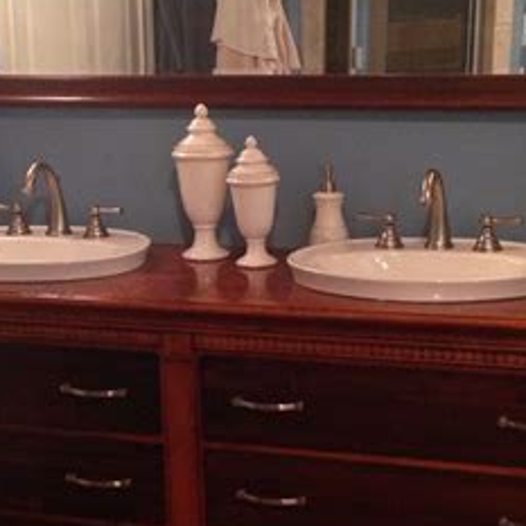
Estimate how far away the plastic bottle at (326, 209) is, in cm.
270.7
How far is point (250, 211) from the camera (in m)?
2.63
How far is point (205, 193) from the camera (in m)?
2.67
